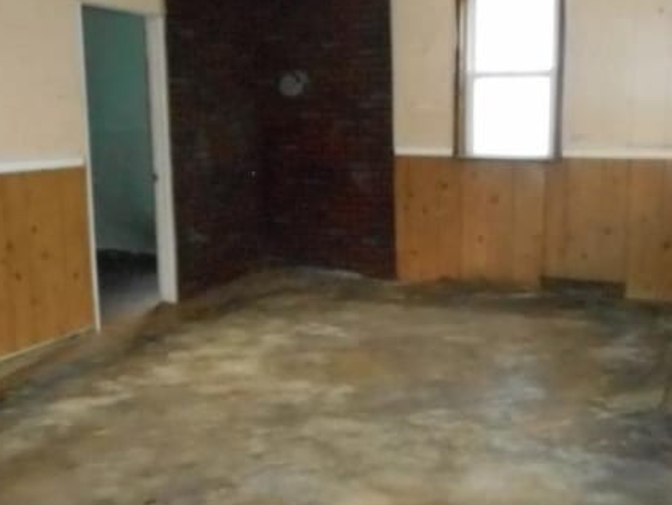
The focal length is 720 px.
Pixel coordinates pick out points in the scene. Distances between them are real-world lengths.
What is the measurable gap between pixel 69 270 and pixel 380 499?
2.82 metres

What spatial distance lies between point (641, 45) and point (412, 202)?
2.07 m

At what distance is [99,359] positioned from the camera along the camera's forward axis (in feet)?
13.8

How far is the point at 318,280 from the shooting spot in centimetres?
599

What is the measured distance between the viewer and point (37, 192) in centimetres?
433

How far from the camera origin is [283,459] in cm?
291

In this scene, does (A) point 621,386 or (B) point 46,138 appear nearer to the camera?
(A) point 621,386

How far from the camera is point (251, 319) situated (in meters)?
4.89

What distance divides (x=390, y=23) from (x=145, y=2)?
1843 millimetres

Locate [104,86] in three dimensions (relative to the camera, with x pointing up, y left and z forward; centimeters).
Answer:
(150, 208, 657)

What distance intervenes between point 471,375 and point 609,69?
263 centimetres

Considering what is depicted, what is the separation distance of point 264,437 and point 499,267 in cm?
302

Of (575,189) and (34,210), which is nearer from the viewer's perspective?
(34,210)

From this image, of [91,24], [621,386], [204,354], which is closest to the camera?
[621,386]

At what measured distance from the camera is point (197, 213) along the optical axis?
5.65 meters

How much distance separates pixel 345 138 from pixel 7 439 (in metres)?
3.58

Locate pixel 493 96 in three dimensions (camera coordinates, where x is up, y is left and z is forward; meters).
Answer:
(1.21, -1.21, 5.44)

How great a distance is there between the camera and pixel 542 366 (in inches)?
150

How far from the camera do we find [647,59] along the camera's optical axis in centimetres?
486

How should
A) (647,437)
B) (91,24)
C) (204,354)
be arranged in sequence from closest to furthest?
(647,437) < (204,354) < (91,24)

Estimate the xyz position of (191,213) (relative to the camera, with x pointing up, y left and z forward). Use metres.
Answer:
(0.30, 1.10, 5.58)

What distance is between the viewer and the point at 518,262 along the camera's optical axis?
551 centimetres

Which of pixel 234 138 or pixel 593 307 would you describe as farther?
pixel 234 138
